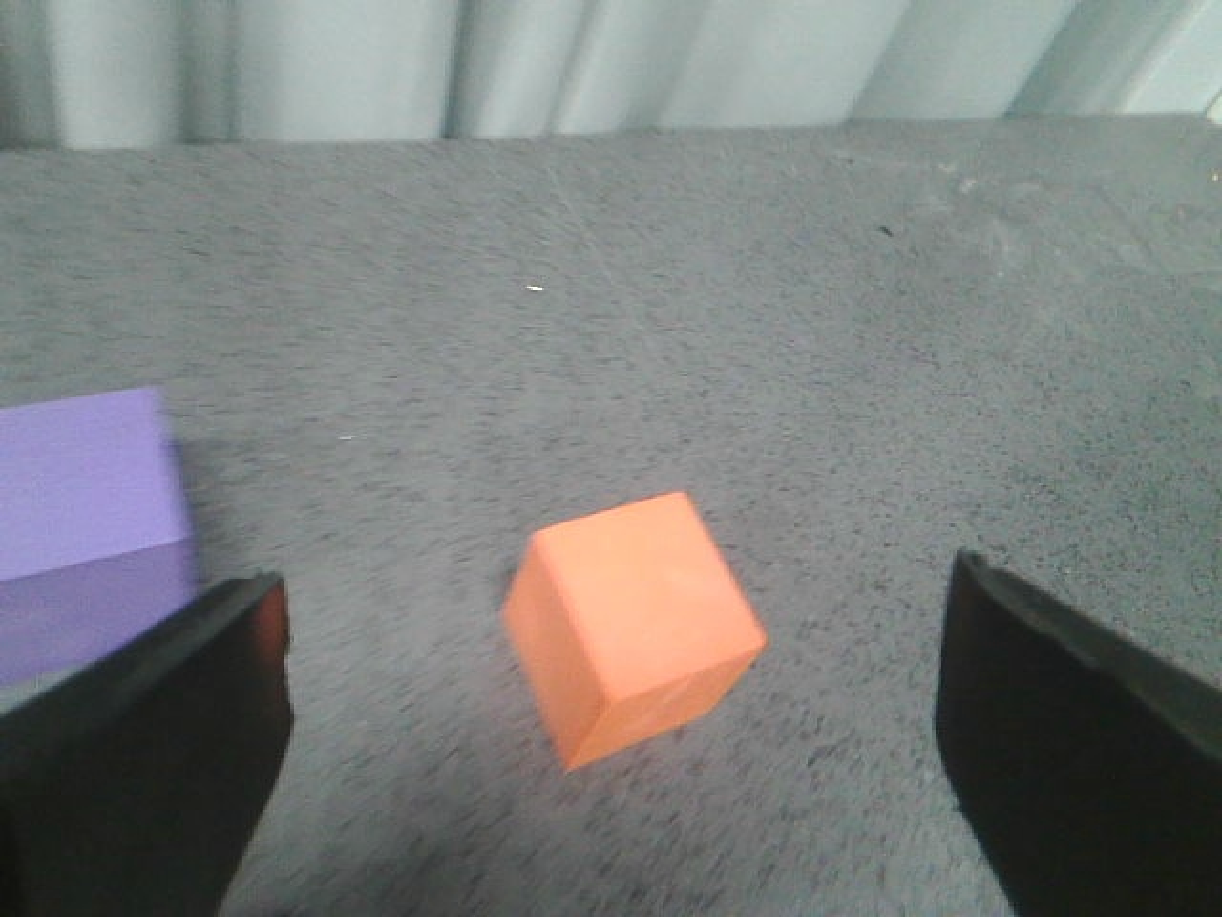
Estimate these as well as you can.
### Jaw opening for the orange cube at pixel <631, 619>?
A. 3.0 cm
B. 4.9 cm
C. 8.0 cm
C

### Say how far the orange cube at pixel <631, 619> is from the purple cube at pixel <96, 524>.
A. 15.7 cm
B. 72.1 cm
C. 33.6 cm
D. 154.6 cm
A

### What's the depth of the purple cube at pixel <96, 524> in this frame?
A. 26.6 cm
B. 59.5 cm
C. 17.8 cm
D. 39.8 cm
A

